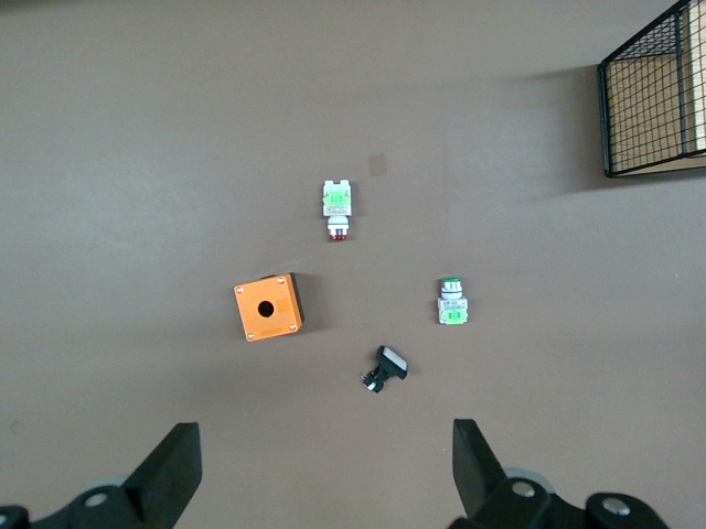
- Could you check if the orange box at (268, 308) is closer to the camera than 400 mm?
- no
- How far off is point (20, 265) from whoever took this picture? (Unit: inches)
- about 25.0 in
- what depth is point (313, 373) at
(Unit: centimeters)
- about 63.3 cm
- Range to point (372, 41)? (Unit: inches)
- about 23.4 in
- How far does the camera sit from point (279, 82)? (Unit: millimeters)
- about 602 mm
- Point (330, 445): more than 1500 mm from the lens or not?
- no
